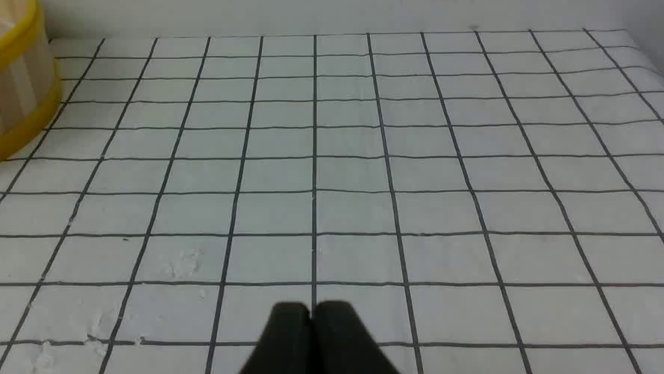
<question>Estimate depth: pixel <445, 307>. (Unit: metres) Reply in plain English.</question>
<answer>Looking through the camera, pixel <445, 307> is about 0.333 m away.</answer>
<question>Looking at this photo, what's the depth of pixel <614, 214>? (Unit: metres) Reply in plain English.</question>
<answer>The range from the camera to pixel <614, 214> is 0.389 m.</answer>
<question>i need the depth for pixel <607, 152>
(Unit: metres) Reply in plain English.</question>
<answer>Measured from the camera, pixel <607, 152> is 0.443 m away.</answer>
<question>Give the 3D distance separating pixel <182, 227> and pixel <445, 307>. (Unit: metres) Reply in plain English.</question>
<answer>In the real scene, pixel <182, 227> and pixel <445, 307> are separated by 0.156 m, point to point.</answer>
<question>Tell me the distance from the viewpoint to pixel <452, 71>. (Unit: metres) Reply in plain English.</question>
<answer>From where the picture was taken, pixel <452, 71> is about 0.546 m away.</answer>
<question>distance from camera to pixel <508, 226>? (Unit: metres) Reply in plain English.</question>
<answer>The z-distance from the camera to pixel <508, 226> is 0.382 m.</answer>
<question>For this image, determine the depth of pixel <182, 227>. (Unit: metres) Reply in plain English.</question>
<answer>Pixel <182, 227> is at a depth of 0.389 m.</answer>
